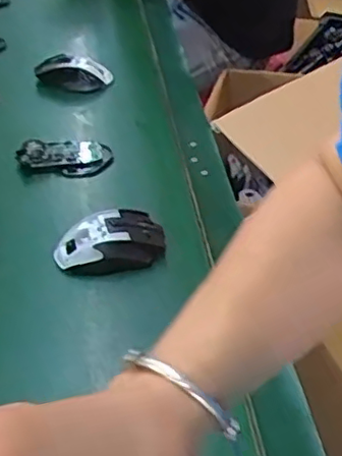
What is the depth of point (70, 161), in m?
0.82
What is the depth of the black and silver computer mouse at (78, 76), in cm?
101.5
